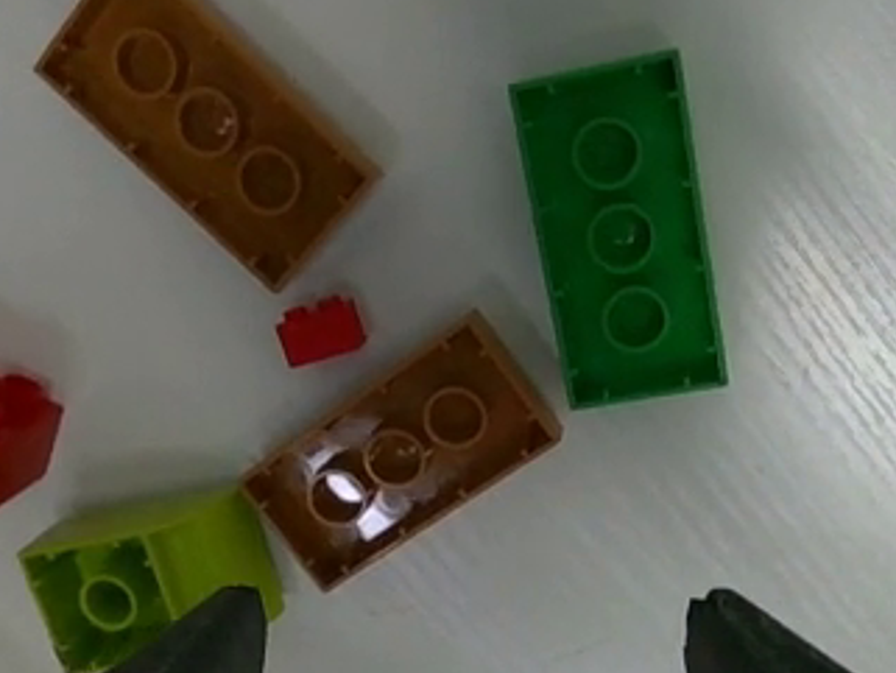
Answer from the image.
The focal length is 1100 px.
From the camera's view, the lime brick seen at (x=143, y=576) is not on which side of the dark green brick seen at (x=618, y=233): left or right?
right

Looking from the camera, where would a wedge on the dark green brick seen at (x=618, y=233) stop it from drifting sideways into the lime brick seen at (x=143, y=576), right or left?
left

